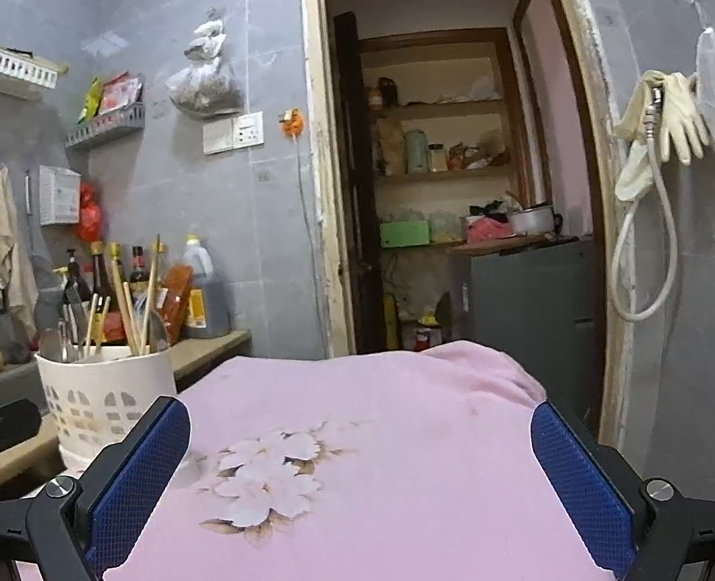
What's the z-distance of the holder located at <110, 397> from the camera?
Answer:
Looks like 0.312 meters.
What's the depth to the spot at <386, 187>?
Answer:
2.258 meters or so.
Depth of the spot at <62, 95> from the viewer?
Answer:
0.912 meters, roughly.
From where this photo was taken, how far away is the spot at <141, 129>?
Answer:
1.018 meters or so.
